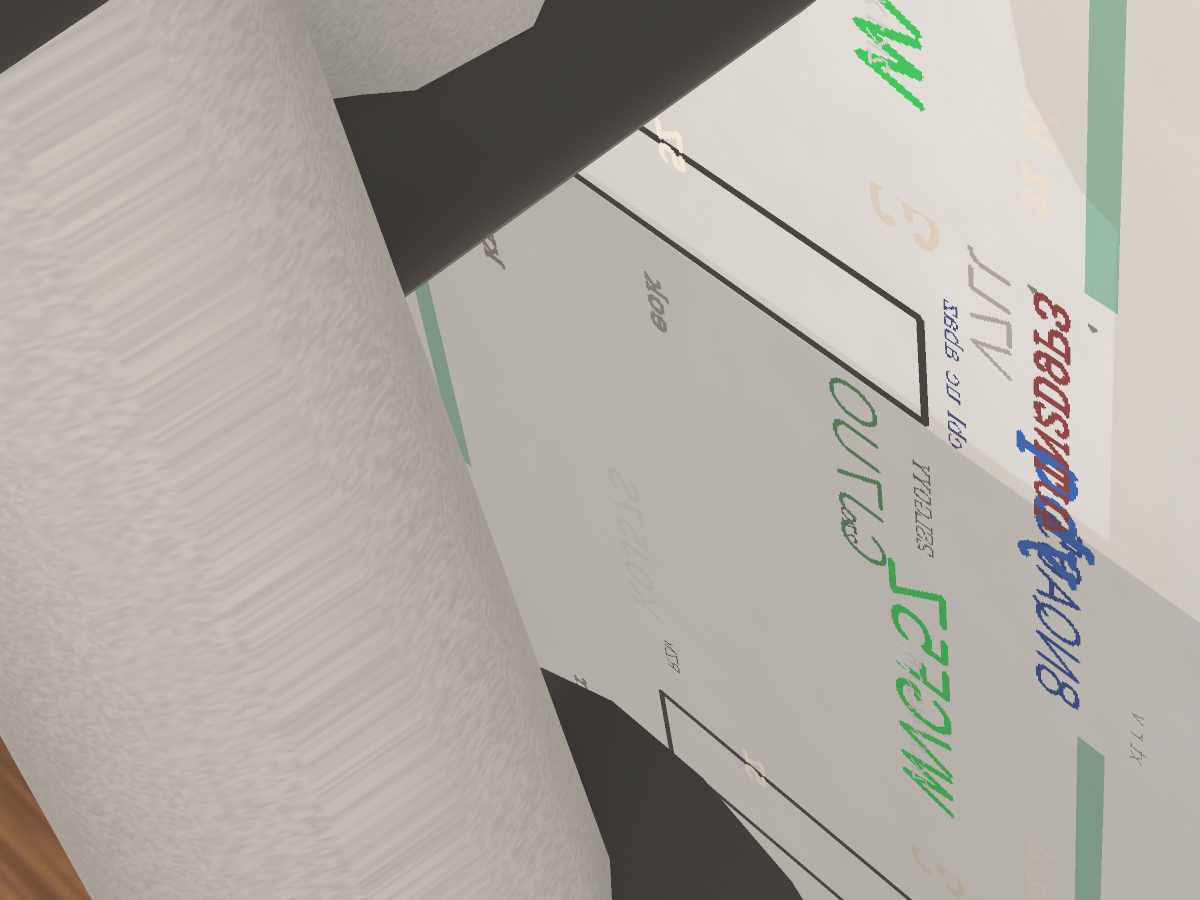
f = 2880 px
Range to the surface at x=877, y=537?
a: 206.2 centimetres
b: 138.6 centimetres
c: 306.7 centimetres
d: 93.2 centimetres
d
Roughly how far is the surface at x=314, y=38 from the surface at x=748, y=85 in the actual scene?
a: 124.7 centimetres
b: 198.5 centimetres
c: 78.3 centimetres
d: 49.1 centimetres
d
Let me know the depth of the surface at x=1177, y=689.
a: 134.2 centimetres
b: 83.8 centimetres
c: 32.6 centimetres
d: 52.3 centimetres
b
